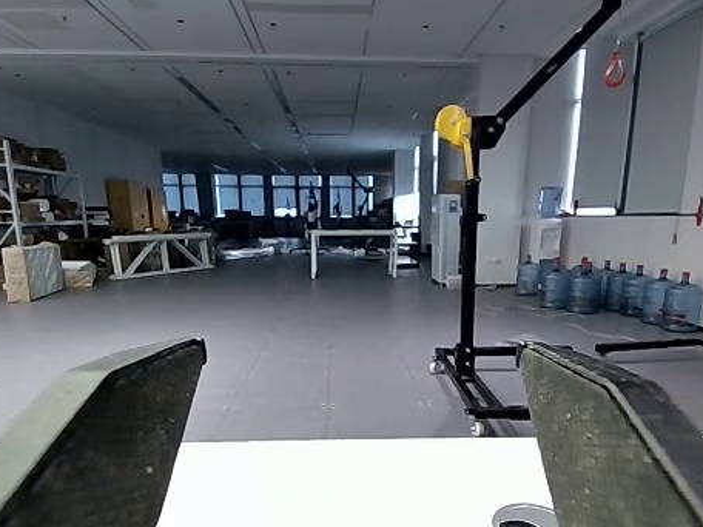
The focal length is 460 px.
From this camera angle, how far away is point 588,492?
6.5 cm

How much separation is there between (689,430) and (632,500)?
0.011 meters

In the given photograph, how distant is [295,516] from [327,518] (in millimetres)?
23

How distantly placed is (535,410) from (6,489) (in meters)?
0.079

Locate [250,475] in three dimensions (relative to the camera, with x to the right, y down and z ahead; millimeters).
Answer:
(-81, 171, 365)

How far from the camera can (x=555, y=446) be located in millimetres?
75

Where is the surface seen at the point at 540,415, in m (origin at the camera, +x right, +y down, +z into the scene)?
(0.035, 0.028, 0.082)

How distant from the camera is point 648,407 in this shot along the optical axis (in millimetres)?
59

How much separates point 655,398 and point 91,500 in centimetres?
7.6

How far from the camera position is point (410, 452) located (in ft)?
1.281

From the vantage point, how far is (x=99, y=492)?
0.196 feet

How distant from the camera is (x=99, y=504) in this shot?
59 mm

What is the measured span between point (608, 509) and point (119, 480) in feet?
0.223

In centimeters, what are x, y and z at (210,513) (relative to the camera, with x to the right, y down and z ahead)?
(-9.9, 17.6, 31.7)

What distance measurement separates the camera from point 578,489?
0.221 ft

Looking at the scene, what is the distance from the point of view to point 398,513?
0.310 m

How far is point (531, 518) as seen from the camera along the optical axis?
0.298 metres
